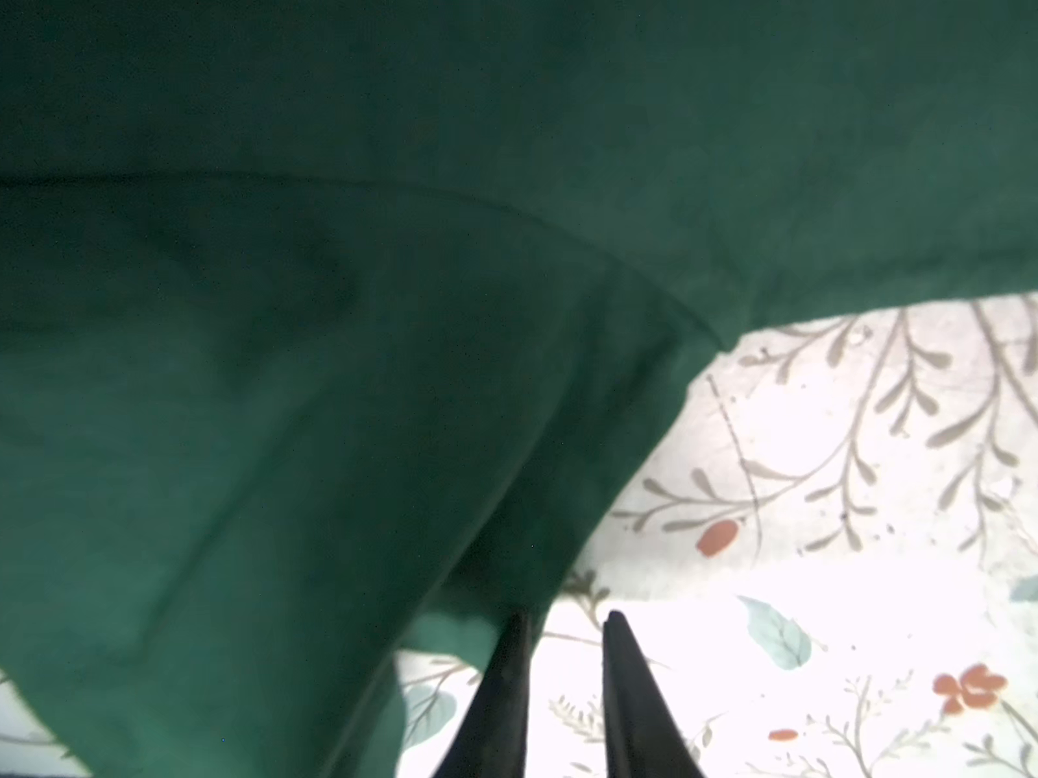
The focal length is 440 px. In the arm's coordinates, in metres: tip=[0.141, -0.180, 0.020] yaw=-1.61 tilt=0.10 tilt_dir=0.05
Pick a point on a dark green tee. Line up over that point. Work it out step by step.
Dark green tee: at (353, 260)
Going straight down, the gripper lands at: (560, 603)
Error right in the image ≈ -0.035 m
Error up in the image ≈ 0.074 m
Image right, in the arm's axes = (cos(yaw), sin(yaw)) = (cos(-1.61), sin(-1.61)) = (-0.039, -0.999)
Image up, in the arm's axes = (-sin(yaw), cos(yaw)) = (0.999, -0.039)
Move = error right × image right + error up × image up = -0.035 × (-0.039, -0.999) + 0.074 × (0.999, -0.039) = (0.075, 0.032) m
Target = tip + move = (0.141, -0.180) + (0.075, 0.032) = (0.216, -0.148) m
Length of the move = √(0.075² + 0.032²) = 0.082 m
Lined up to begin with (within 0.02 m)? 0.082 ≥ 0.02, so no
